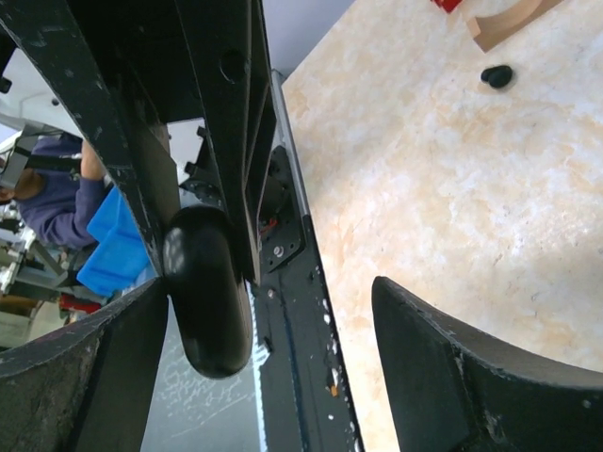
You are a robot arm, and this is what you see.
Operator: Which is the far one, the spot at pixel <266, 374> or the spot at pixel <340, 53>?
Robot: the spot at pixel <340, 53>
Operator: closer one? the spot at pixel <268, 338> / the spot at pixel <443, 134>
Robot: the spot at pixel <443, 134>
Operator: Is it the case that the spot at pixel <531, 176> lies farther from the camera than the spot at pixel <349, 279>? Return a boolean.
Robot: false
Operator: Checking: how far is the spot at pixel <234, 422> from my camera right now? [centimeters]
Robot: roughly 47.5 cm
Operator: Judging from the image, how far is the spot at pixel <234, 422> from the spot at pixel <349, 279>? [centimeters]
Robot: roughly 22.4 cm
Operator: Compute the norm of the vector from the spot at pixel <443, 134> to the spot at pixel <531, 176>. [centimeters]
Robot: roughly 10.3 cm
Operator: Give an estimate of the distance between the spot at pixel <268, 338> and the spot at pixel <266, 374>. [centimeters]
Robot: roughly 4.1 cm
